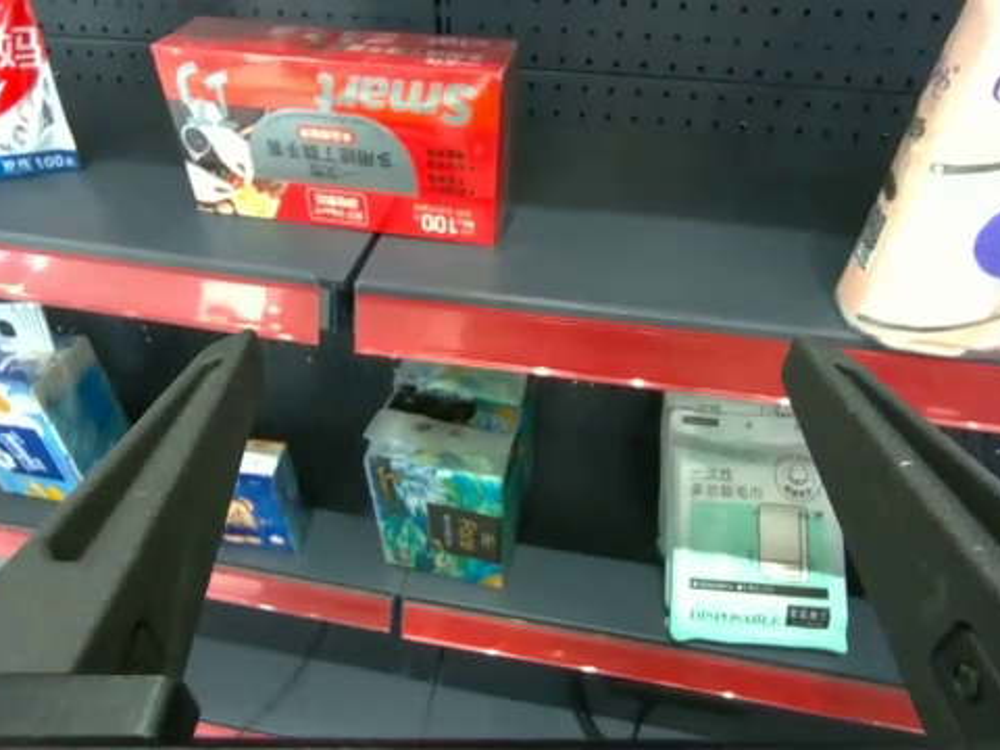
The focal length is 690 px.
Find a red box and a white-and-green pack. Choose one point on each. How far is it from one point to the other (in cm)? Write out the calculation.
Red box: pixel (344, 123), depth ~ 44.8 cm
White-and-green pack: pixel (753, 534), depth ~ 68.7 cm
Gap in the image plane ~ 48.3 cm
Depth gap = 68.7 - 44.8 = 23.9 cm
Total distance = sqrt(gap in the image plane**2 + depth gap**2) = sqrt(48.3**2 + 23.9**2) = 53.9 cm
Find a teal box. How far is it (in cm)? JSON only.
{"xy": [30, 405], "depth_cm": 65.9}
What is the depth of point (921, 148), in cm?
35.8
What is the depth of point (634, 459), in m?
0.830
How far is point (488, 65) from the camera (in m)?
0.423
